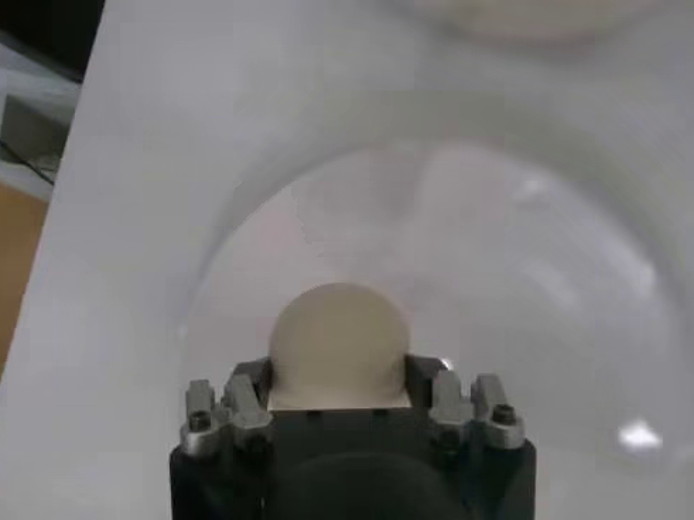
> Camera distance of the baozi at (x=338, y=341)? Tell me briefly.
It's about 0.228 metres away.
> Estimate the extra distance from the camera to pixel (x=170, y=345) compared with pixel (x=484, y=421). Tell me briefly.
Pixel (x=170, y=345) sits 0.153 metres further back.
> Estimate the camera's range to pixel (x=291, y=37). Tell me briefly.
Its depth is about 0.323 metres.
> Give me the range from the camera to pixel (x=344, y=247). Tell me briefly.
Roughly 0.300 metres.
